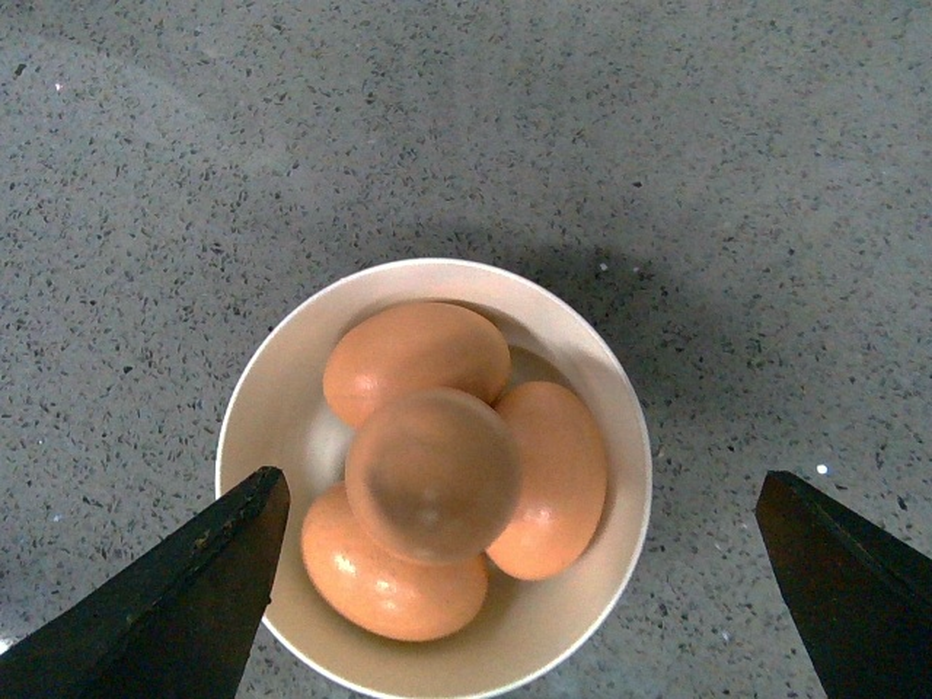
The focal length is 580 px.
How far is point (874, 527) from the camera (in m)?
0.082
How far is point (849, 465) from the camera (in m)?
0.195
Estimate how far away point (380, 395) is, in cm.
16.5
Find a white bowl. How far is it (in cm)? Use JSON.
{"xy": [280, 423], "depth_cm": 17.5}
